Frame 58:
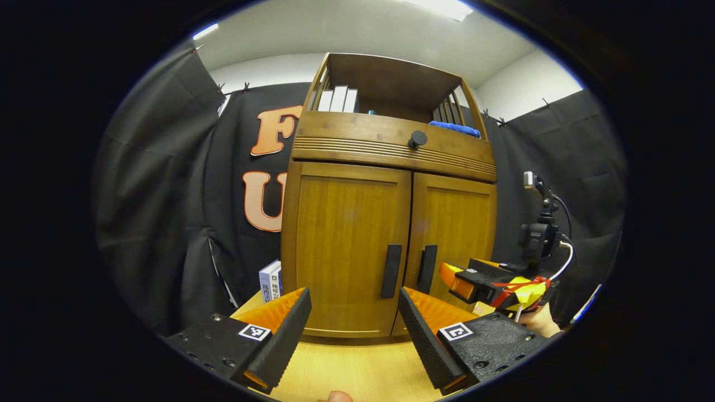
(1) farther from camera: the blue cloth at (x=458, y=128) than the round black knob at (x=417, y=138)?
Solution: yep
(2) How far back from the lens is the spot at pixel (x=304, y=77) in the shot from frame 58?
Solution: 0.909 m
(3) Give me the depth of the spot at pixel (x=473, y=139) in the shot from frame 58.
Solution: 0.415 m
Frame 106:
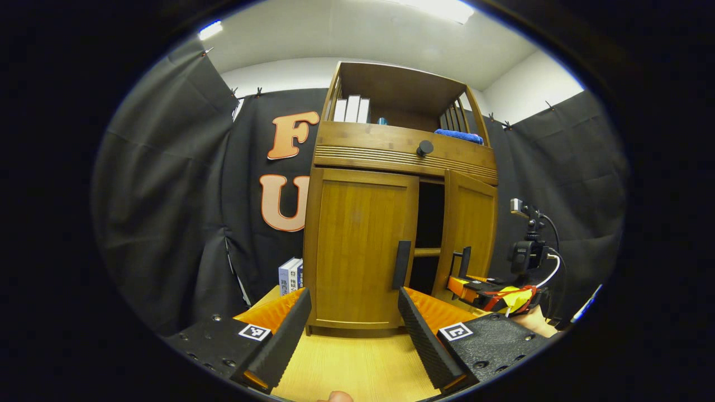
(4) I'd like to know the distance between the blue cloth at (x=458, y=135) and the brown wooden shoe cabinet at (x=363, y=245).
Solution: 0.500 m
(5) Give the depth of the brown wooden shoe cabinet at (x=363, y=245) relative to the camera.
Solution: 0.423 m
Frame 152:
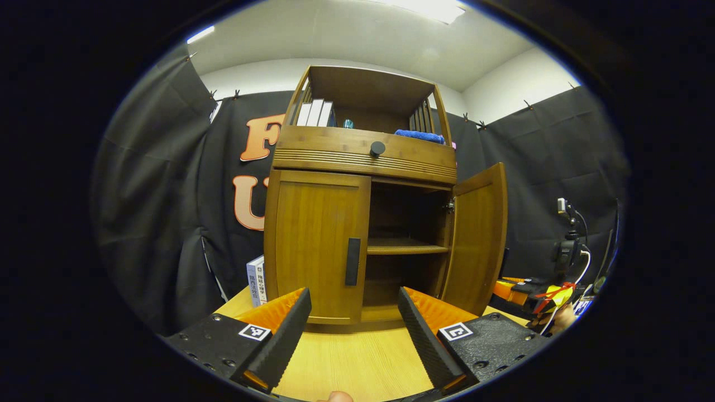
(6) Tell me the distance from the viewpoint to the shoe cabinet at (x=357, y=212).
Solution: 0.470 m
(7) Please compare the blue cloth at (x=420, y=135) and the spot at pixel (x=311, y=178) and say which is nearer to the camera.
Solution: the spot at pixel (x=311, y=178)
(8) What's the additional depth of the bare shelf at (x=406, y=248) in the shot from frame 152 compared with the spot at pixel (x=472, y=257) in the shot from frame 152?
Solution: 0.126 m
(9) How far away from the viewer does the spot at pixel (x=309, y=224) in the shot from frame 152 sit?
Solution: 0.447 m
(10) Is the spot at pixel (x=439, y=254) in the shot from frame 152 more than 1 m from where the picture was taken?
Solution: nope
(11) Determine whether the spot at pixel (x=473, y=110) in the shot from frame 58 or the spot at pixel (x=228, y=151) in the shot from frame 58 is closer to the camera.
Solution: the spot at pixel (x=473, y=110) in the shot from frame 58
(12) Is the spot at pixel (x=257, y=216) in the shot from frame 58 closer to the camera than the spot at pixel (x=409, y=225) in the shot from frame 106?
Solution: nope
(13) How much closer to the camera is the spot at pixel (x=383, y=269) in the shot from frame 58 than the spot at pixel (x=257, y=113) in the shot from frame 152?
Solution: 0.490 m
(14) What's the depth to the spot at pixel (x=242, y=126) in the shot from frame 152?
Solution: 0.835 m
